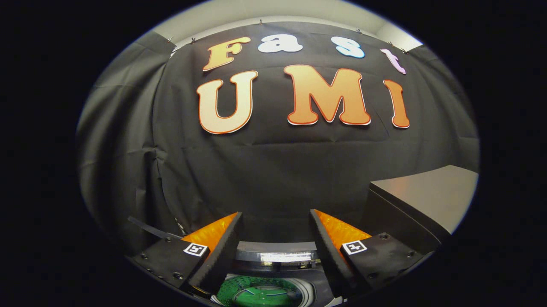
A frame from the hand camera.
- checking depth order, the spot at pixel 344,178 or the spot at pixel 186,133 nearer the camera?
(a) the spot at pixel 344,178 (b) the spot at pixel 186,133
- a
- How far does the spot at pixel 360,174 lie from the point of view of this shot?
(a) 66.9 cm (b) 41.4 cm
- b
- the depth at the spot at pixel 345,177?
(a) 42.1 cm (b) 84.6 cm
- a
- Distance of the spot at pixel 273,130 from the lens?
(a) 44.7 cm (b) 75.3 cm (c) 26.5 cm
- a
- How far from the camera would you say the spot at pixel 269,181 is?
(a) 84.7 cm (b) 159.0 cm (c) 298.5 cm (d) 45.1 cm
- d
